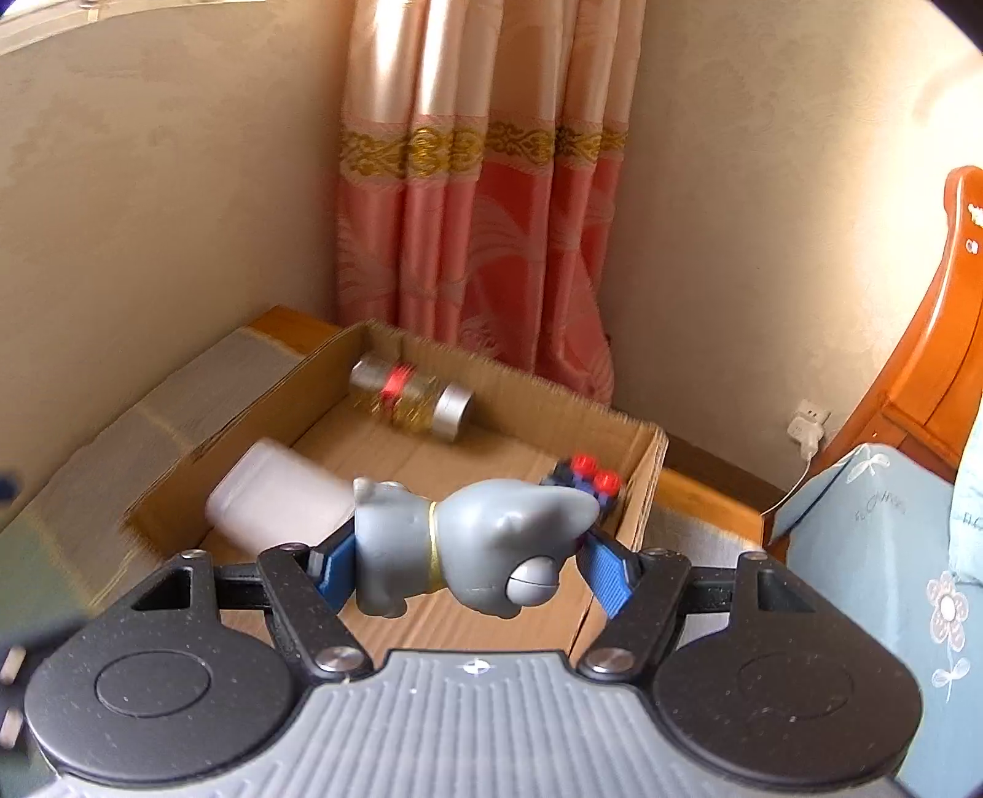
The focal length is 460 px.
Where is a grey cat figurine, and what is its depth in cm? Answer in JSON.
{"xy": [496, 541], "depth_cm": 10.7}
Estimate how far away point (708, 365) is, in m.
0.945
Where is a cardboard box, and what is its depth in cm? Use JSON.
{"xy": [527, 422], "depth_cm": 34.6}
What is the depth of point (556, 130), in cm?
55.5
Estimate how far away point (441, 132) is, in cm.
38.0
